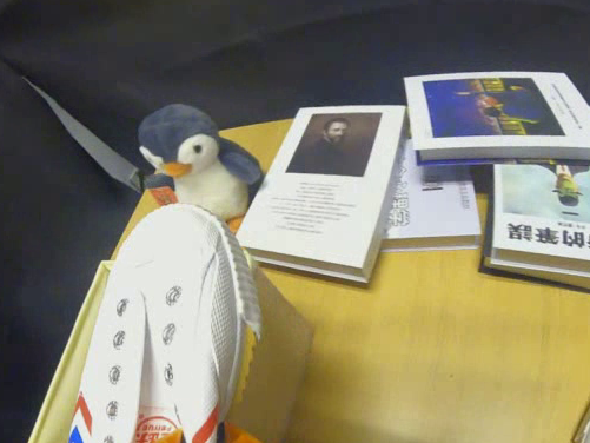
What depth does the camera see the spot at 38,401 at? 80.2 centimetres
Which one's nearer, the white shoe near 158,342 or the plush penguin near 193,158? the white shoe
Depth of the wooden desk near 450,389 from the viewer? 33.4 centimetres
